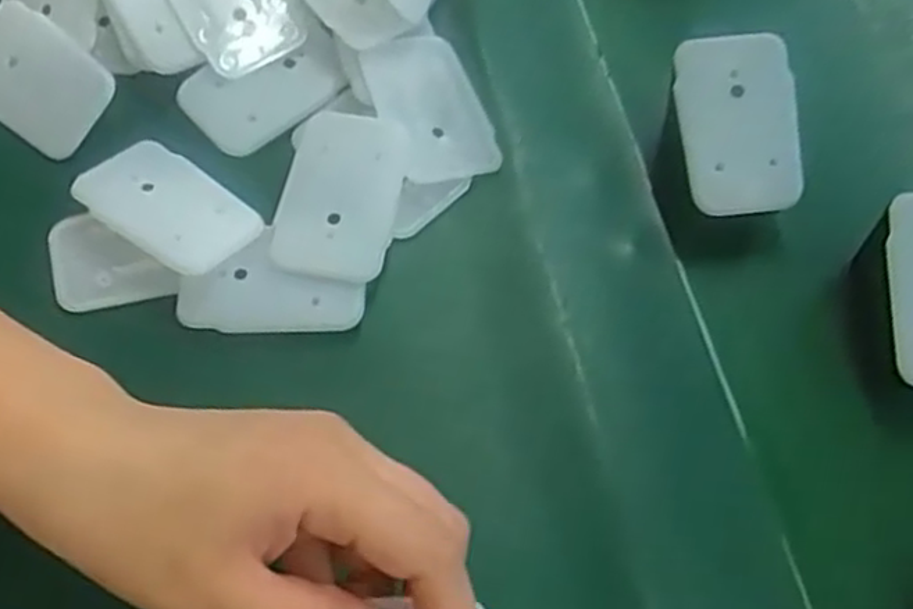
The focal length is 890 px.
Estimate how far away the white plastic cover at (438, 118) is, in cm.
35.8
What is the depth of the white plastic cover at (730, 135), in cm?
33.5
